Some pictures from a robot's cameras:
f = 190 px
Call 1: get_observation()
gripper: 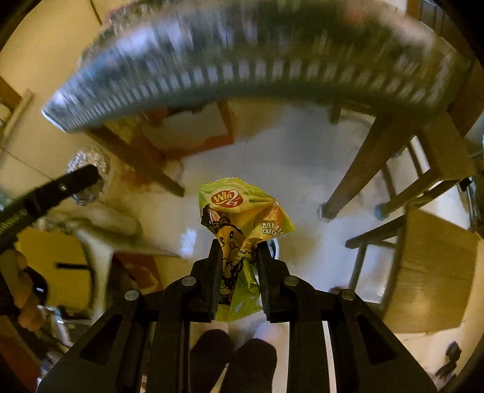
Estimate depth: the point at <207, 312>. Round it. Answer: 6 centimetres
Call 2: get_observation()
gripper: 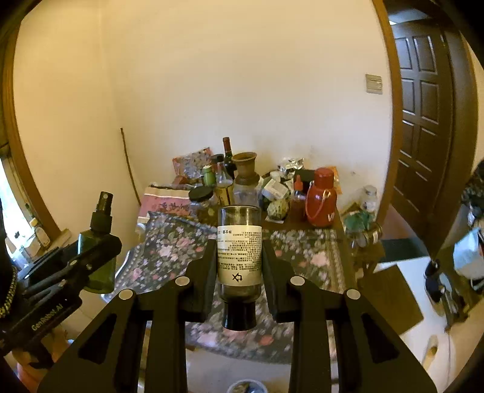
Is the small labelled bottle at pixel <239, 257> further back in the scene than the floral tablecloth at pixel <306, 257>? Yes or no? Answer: no
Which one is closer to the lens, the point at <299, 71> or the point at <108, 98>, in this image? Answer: the point at <299, 71>
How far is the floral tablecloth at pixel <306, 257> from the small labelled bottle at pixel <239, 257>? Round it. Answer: 47 centimetres
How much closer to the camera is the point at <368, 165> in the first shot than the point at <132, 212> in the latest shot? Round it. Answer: 82 centimetres
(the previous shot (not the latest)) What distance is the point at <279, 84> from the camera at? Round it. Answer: 16 centimetres
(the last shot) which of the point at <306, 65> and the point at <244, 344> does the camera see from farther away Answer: the point at <306, 65>
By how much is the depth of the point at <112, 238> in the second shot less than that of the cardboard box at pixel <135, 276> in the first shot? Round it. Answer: 48 centimetres
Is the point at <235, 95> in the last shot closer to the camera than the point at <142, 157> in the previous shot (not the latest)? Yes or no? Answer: no
